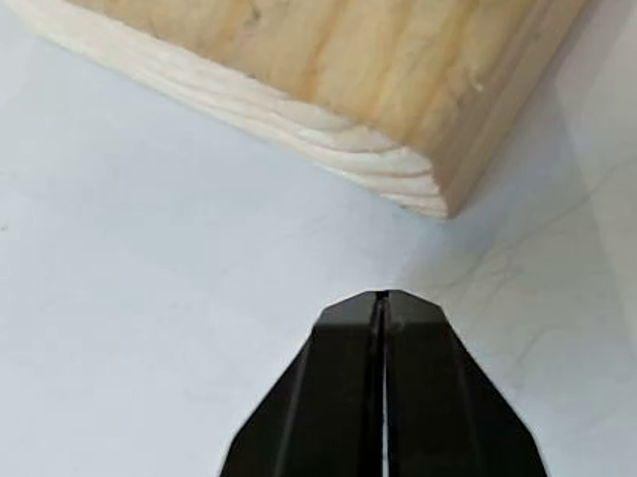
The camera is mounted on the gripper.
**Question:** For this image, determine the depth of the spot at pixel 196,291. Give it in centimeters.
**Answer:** 12.4

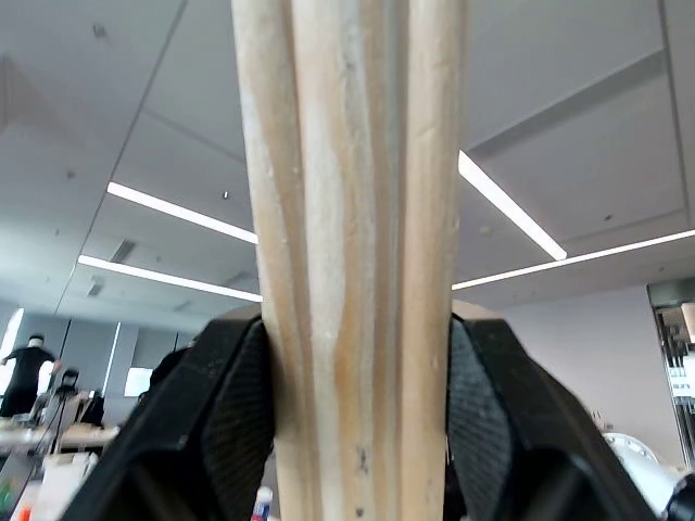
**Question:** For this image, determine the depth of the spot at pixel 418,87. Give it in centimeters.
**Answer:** 6.6

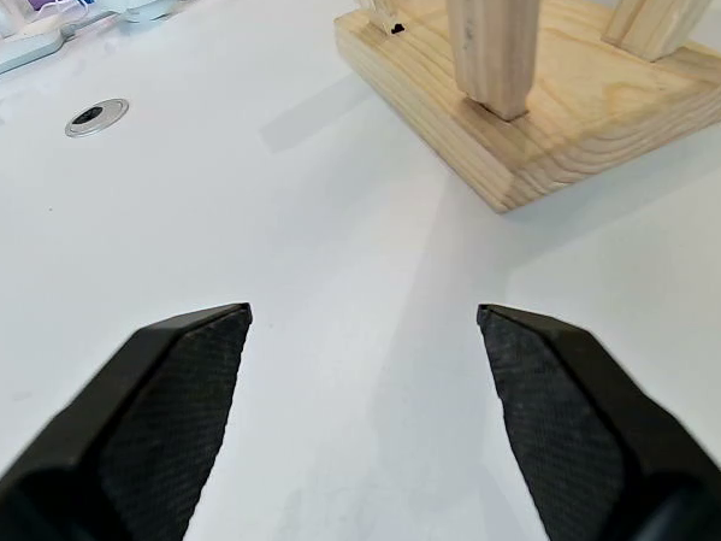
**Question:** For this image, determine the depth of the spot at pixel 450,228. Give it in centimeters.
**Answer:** 17.9

